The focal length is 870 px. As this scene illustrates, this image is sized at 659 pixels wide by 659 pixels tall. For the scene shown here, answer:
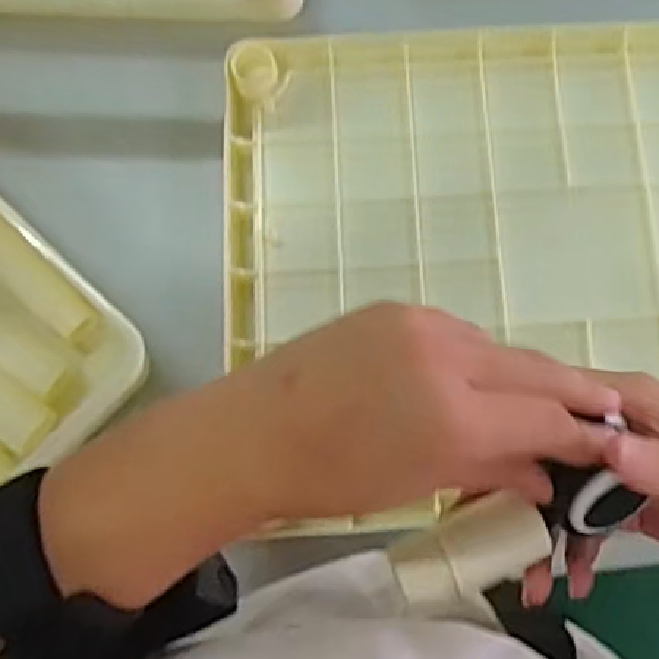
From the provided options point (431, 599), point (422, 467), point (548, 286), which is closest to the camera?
point (422, 467)

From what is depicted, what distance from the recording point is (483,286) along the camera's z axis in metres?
0.579

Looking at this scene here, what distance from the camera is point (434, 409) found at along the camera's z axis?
0.276 metres

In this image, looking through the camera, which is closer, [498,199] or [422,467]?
[422,467]

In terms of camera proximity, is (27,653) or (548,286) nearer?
(27,653)

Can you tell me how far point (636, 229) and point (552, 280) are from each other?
70mm

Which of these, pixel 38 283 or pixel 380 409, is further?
pixel 38 283

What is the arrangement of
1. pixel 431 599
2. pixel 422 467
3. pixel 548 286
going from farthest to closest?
pixel 548 286 → pixel 431 599 → pixel 422 467

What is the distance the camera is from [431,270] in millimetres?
586

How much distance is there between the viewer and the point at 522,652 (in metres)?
0.305

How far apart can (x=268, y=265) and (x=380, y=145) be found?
115mm

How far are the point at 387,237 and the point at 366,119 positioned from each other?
0.294ft

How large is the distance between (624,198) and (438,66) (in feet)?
0.541

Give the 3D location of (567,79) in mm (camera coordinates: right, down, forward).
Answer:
(173, -181, 598)

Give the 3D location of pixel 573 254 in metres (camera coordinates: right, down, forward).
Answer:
(0.168, -0.052, 0.579)

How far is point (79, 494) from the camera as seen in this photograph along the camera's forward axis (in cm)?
30.7

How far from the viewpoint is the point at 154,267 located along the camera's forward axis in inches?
26.54

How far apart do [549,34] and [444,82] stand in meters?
0.087

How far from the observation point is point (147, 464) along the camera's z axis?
0.307 metres

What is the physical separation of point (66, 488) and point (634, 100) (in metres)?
0.467

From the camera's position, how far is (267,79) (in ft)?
2.030

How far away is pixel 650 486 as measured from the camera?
30.4 cm

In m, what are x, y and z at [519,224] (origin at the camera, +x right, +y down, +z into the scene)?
(0.132, -0.073, 0.586)
